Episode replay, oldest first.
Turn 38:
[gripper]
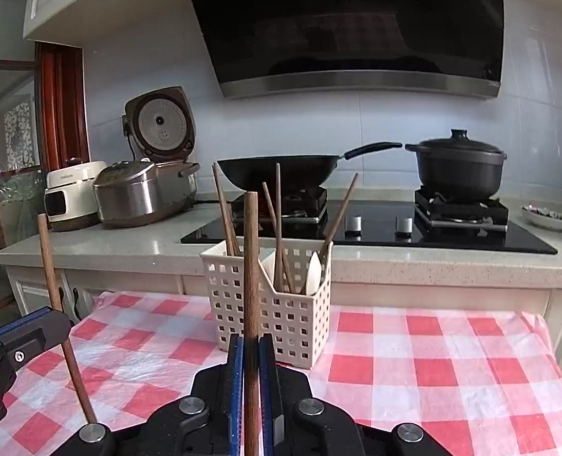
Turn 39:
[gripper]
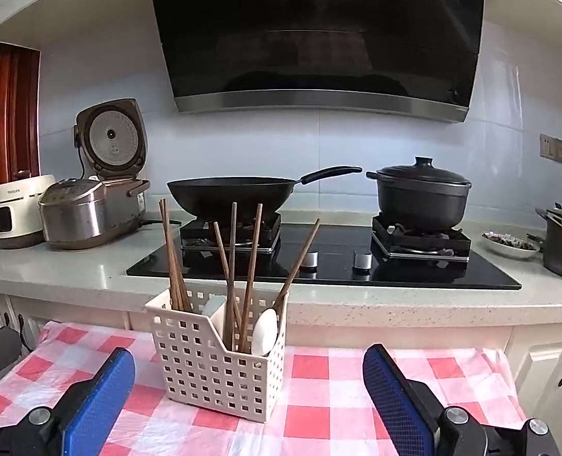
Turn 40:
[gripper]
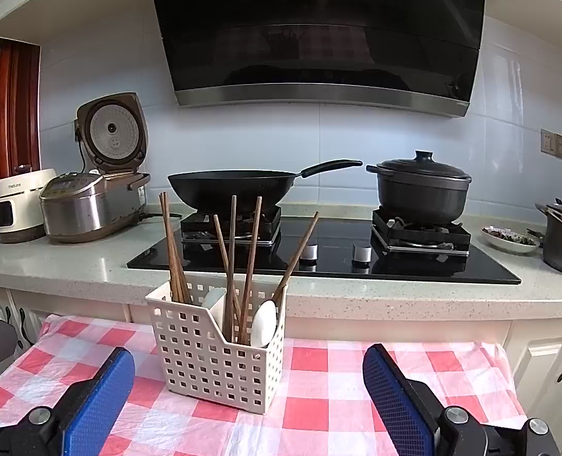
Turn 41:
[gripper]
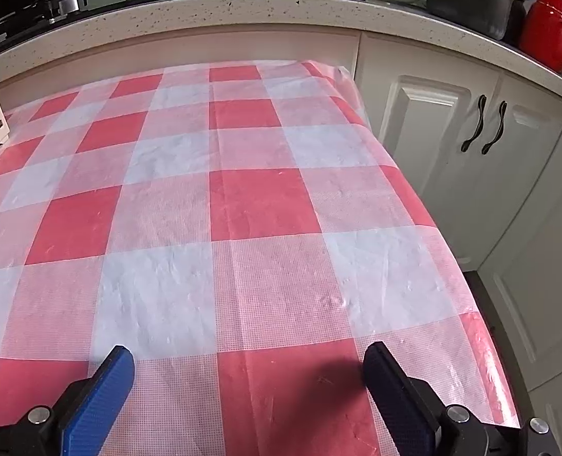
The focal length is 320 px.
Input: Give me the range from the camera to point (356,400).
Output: 10.6 cm.
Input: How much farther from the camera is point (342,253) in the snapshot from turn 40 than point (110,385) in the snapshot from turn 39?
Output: 55.9 cm.
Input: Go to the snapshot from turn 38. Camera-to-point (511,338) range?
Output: 38.0 cm.
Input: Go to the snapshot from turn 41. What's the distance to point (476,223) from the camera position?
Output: 73.8 cm.
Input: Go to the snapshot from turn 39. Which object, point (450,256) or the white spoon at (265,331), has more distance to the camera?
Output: Point (450,256).
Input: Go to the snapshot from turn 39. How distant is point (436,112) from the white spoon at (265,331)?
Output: 87.2 cm.
